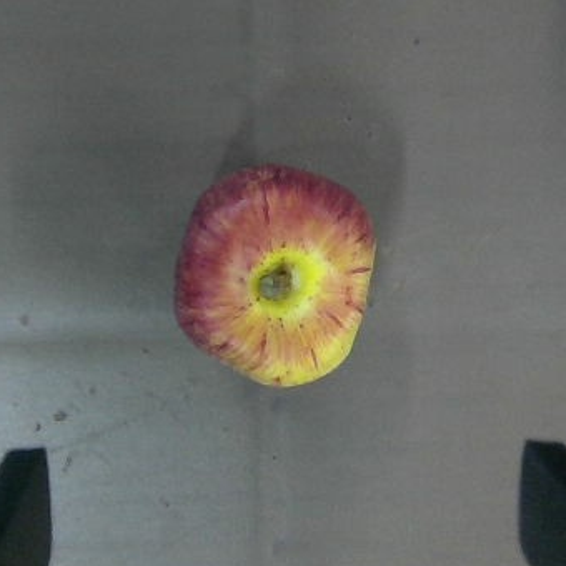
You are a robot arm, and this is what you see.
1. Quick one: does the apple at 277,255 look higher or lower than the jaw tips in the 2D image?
higher
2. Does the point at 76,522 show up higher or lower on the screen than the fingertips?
lower
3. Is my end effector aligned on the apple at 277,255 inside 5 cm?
yes
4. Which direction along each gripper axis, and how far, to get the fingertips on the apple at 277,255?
right 0.4 cm, up 2.9 cm, forward 7.9 cm
